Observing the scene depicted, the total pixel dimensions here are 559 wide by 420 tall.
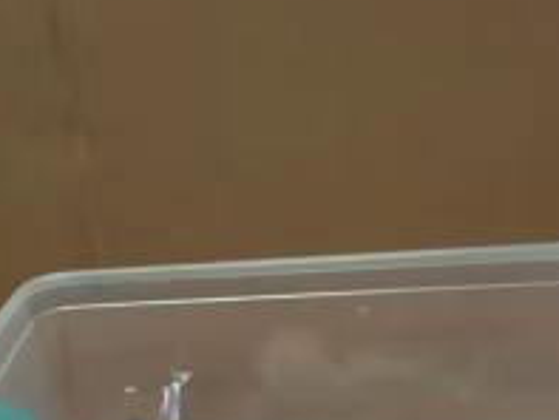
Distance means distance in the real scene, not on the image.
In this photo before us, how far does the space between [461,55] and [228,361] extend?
0.838 ft

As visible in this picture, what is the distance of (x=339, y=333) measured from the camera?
0.425 m

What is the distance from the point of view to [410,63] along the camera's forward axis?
1.922 ft

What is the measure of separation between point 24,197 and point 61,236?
37 mm

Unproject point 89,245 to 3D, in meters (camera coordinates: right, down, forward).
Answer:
(-0.132, 0.024, 0.630)

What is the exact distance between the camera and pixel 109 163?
61.0 centimetres

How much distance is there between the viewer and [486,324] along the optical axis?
42.1 cm

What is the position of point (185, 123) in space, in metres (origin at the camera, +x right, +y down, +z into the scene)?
(-0.062, -0.055, 0.600)

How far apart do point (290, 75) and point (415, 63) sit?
73mm

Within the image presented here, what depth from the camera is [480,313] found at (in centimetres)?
42.0

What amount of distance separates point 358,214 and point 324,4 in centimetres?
13.3

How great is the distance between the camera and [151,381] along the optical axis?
42.8 centimetres

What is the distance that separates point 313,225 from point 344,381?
199 millimetres

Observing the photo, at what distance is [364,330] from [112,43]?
26.6cm

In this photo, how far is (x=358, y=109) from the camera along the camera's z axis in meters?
0.596

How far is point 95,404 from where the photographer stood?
1.406ft

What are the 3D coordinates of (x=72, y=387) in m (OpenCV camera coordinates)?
(-0.097, 0.083, 0.420)

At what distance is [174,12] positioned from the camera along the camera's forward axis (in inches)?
22.72
